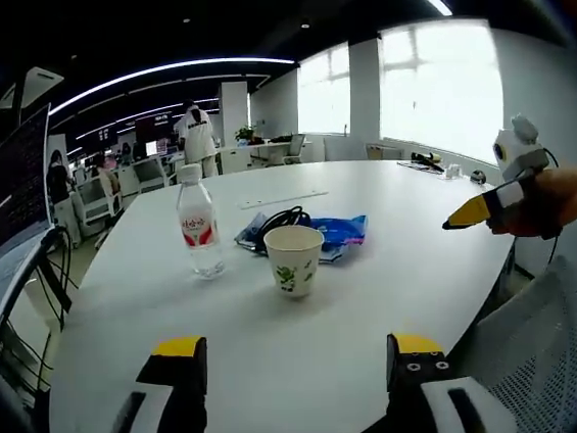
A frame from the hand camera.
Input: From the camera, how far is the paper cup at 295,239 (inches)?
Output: 11.6 inches
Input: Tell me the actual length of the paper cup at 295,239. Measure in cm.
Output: 8.9 centimetres
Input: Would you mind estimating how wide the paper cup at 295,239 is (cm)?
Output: 6.1 centimetres
